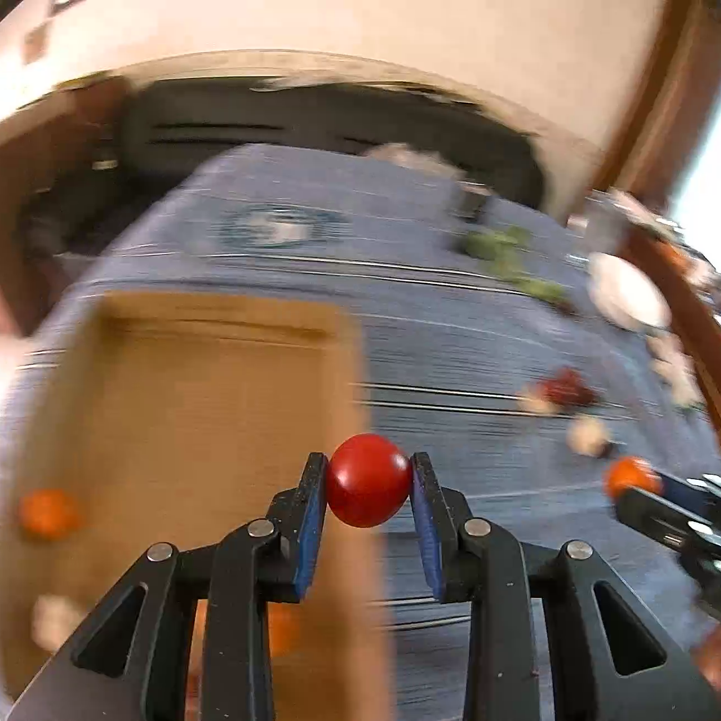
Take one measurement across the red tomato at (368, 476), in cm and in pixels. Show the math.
Actual size ≈ 3.4 cm
Opposite edges: (368, 433), (368, 527)
Size in the image = 527 - 433 = 94 px
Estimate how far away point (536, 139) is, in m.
1.129
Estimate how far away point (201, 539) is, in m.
0.152
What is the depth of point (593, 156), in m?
1.129
